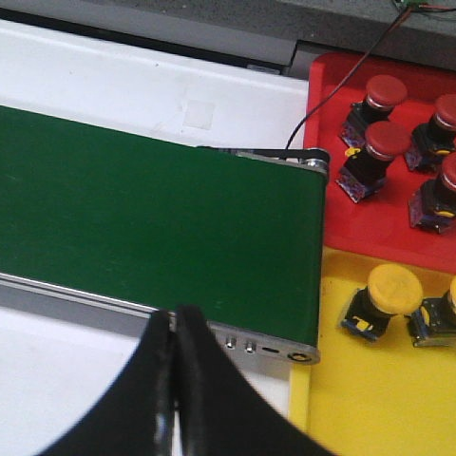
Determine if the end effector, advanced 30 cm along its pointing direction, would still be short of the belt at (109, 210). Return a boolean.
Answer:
false
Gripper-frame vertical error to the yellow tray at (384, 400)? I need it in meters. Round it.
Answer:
0.19 m down
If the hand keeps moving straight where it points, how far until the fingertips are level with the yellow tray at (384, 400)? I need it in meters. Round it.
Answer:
about 0.19 m
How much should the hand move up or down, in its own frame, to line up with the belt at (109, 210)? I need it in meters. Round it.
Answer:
0.05 m down
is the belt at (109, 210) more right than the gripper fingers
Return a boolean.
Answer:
false
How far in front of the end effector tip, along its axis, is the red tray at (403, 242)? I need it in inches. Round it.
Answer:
about 12 in
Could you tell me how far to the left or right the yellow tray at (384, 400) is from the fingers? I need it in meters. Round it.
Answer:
0.16 m right
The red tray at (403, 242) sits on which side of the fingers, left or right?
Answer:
right
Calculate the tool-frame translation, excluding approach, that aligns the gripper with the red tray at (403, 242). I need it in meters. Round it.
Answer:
0.21 m right, 0.10 m down
